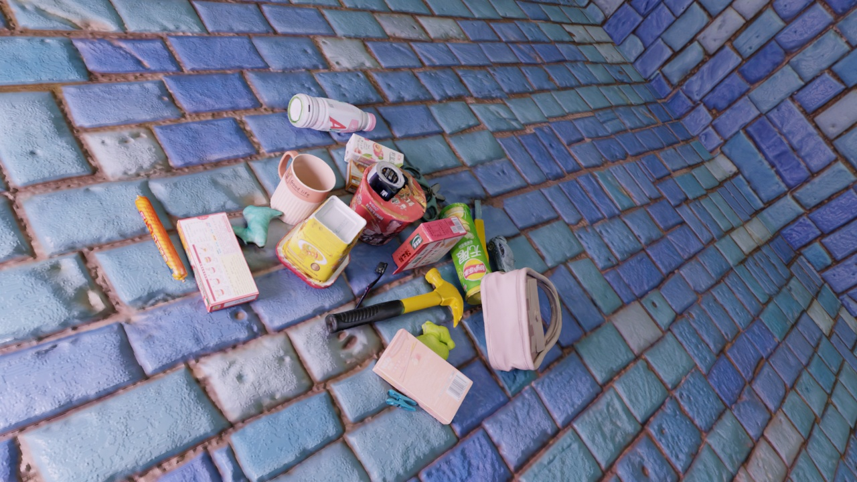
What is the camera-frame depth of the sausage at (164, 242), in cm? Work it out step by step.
Edges: (139, 195), (183, 280)
Actual size parallel to the image plane ≈ 14.5 cm
Apparent size = √((183 - 139)² + (280 - 195)²) = 96 px
Focal length ≈ 610 px
Distance from the camera = focal length · actual size / apparent size = 610 · 14.5 / 96 = 92.1 cm
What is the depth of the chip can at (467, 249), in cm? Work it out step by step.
Edges: (451, 203), (480, 304)
Actual size parallel to the image plane ≈ 21.7 cm
Apparent size = √((480 - 451)² + (304 - 203)²) = 105 px
Distance from the camera = focal length · actual size / apparent size = 610 · 21.7 / 105 = 126.1 cm
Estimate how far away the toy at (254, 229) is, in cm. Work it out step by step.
Edges: (267, 206), (245, 244)
Actual size parallel to the image plane ≈ 7.3 cm
Apparent size = √((267 - 245)² + (244 - 206)²) = 44 px
Distance from the camera = focal length · actual size / apparent size = 610 · 7.3 / 44 = 101.2 cm
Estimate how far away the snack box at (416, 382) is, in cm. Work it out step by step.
Edges: (385, 349), (460, 406)
Actual size parallel to the image plane ≈ 15.9 cm
Apparent size = √((460 - 385)² + (406 - 349)²) = 94 px
Distance from the camera = focal length · actual size / apparent size = 610 · 15.9 / 94 = 103.2 cm
